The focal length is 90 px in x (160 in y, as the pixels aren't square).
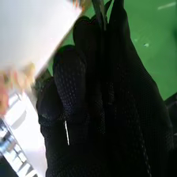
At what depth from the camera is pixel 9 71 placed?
0.675ft

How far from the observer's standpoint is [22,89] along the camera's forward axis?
25.6 centimetres

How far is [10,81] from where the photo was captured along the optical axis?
0.673ft

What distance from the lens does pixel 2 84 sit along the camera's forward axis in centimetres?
20.0

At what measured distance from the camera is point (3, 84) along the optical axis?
20.0cm

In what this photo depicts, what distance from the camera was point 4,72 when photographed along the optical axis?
195mm

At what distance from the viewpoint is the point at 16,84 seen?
0.244 metres

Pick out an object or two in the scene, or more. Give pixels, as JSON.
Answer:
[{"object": "green stem", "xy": [99, 13]}]

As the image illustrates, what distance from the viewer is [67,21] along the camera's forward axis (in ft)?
1.014
